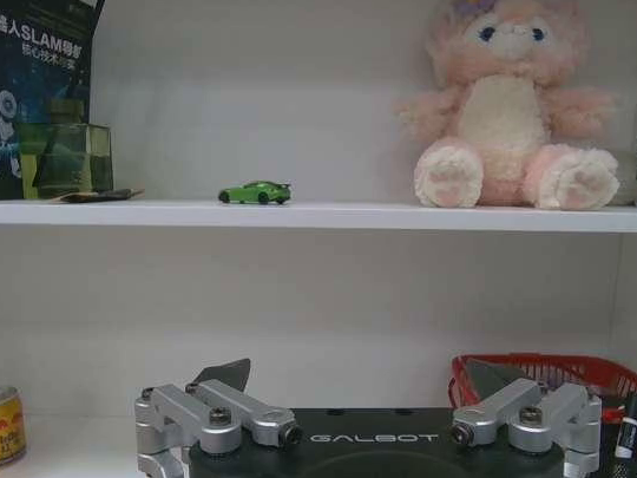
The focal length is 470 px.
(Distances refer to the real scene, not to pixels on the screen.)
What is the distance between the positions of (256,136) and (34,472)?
1.742ft

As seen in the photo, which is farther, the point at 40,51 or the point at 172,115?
the point at 172,115

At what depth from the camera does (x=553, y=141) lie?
54.9cm

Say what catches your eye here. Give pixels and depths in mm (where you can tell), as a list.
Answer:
- pink plush bear [511,103]: 526 mm
- tiny green toy car [254,191]: 495 mm
- green glass block [66,159]
- dark book [21,84]: 556 mm

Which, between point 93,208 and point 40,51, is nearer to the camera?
point 93,208

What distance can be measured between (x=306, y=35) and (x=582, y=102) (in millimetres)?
361

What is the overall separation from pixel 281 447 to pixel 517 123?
49.4 centimetres

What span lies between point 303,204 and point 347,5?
30.6 cm

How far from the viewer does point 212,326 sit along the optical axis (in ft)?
2.308

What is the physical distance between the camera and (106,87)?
66.8 cm

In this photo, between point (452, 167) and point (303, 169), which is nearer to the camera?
point (452, 167)

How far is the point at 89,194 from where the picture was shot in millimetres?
504

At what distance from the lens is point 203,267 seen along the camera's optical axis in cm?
69.3

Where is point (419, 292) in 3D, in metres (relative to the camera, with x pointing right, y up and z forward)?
(0.150, -0.079, 0.683)

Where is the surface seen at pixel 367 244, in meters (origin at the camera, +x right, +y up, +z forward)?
(0.072, -0.009, 0.678)

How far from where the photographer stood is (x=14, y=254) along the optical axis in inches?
27.68

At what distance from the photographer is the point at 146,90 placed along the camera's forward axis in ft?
2.184

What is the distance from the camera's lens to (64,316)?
2.337 ft
